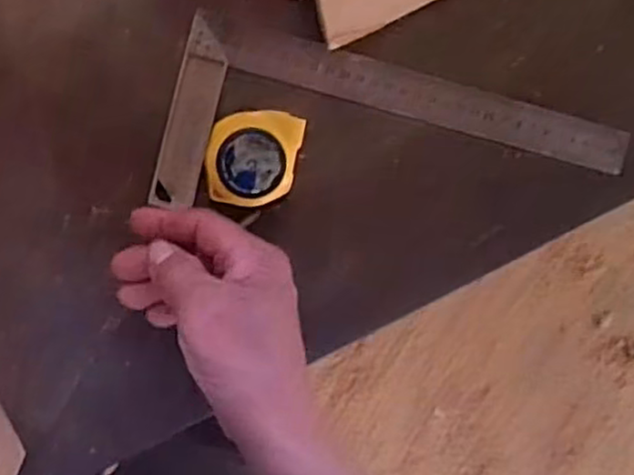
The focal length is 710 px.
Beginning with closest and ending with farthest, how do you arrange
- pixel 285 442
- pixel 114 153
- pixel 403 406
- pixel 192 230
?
pixel 285 442, pixel 192 230, pixel 114 153, pixel 403 406

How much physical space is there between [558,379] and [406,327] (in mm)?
313

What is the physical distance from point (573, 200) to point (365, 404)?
906mm

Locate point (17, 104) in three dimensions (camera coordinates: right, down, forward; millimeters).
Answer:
(-181, -81, 409)

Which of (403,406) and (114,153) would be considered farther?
(403,406)

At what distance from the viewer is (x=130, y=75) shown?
418 millimetres

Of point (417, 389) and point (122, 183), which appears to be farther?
point (417, 389)

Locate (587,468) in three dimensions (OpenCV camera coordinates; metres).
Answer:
(0.506, 0.437, 1.436)

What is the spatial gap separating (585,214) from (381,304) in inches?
5.85

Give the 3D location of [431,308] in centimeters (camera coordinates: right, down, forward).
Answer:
(20.1, 12.8, 131.8)

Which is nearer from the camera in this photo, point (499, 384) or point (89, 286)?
point (89, 286)

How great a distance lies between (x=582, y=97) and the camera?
48.4 cm

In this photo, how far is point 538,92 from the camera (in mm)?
478

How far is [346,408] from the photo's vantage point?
1.33m

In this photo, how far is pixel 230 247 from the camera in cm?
37.3

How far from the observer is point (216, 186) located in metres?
0.41

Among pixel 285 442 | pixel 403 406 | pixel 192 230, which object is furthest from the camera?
pixel 403 406

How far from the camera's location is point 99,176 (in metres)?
0.42

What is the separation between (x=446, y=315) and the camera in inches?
51.89

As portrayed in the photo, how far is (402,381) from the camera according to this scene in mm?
1333

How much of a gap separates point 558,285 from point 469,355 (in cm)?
21.5

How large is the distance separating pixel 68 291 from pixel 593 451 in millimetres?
1256

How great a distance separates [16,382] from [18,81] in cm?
18.9
